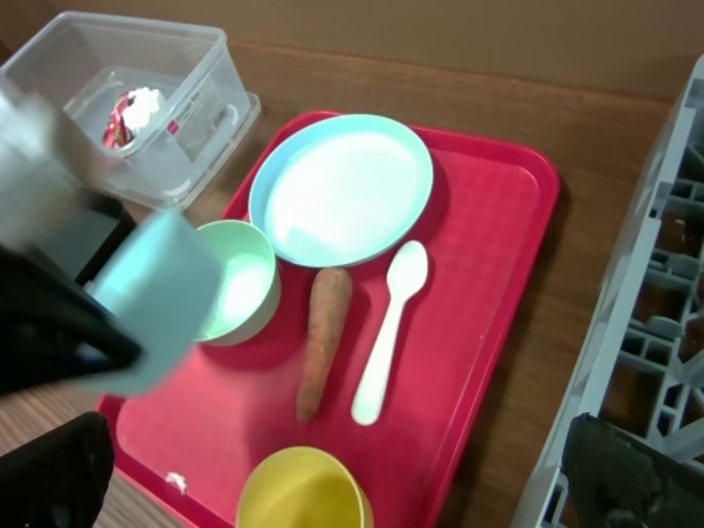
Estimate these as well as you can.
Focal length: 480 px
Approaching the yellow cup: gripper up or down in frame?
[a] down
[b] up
[a]
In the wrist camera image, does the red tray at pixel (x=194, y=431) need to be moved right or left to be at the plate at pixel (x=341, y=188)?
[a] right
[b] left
[a]
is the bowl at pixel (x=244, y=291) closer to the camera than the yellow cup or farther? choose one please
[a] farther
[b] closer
[a]
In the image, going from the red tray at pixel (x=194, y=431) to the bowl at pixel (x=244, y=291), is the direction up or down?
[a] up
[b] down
[a]
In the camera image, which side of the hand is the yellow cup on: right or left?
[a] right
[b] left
[b]
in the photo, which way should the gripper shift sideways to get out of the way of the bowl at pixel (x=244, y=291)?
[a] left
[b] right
[b]
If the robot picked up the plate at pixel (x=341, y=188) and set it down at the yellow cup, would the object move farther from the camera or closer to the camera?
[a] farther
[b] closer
[b]
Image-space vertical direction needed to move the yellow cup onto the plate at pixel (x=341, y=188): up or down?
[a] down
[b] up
[b]
